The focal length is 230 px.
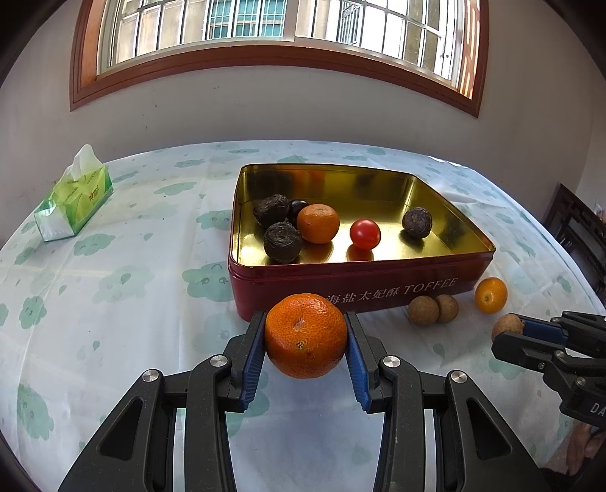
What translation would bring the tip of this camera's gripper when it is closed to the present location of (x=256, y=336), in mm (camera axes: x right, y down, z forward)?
(-21, 1, -33)

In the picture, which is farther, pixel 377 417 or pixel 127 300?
pixel 127 300

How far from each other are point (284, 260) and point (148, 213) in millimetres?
202

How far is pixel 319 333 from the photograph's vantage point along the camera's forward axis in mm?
96

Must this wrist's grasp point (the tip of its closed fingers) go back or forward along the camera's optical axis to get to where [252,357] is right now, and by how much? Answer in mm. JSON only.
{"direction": "back", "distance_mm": 47}

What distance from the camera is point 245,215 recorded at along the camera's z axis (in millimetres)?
253

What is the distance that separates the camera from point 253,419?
0.339 feet

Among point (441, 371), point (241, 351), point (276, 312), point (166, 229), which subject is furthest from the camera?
point (166, 229)

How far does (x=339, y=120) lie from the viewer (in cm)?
62.8

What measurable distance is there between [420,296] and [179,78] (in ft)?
2.482

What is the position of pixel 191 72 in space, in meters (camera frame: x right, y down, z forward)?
(-0.319, -0.520, 0.447)

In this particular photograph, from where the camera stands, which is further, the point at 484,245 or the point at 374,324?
the point at 484,245

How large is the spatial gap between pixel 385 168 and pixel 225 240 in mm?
384

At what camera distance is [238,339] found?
0.311 feet

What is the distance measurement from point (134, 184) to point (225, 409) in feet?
1.373

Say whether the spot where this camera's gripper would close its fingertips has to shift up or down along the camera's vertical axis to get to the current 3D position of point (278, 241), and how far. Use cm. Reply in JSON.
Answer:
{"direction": "up", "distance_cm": 4.7}

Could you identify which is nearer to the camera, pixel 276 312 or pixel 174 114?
pixel 276 312

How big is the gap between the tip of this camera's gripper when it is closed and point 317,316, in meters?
0.032

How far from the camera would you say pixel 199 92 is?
0.493m

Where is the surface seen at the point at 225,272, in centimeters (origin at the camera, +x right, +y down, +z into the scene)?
(-6.6, 1.4, 18.7)

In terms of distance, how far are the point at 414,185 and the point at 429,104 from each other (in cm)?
61.4

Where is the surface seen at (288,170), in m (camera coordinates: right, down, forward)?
(-0.019, -0.102, 0.265)

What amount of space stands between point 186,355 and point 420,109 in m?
0.902

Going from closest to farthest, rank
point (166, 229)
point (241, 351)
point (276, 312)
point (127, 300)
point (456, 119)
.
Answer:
point (241, 351)
point (276, 312)
point (127, 300)
point (166, 229)
point (456, 119)

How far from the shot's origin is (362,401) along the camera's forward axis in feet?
0.232

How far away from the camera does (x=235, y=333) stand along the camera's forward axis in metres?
0.145

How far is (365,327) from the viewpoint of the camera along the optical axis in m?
0.158
